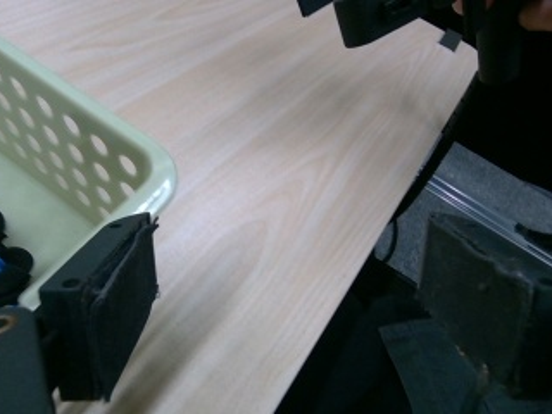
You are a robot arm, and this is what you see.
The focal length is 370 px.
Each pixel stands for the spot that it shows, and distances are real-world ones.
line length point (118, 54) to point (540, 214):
168 centimetres
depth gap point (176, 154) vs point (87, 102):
11 centimetres
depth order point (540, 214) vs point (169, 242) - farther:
Point (540, 214)
